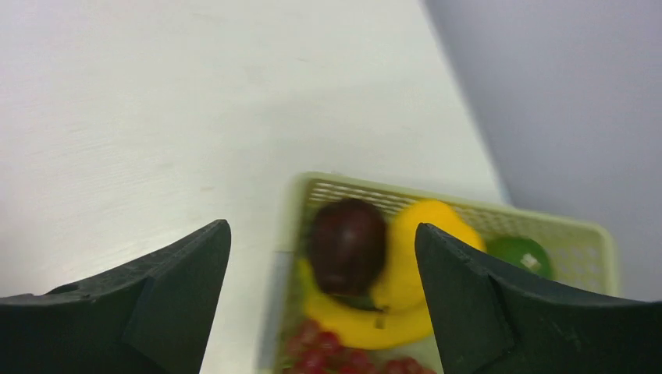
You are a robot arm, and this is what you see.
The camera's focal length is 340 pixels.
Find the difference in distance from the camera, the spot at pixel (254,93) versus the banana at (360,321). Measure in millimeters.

66mm

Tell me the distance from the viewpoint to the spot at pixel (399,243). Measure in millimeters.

258mm

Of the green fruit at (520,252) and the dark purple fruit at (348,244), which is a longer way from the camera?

the green fruit

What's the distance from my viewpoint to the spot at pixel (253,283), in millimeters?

315mm

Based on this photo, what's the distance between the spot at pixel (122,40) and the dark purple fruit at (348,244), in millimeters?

313mm

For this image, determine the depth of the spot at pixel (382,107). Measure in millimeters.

386mm

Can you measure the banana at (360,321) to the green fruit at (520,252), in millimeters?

161mm

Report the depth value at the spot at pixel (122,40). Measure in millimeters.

347mm

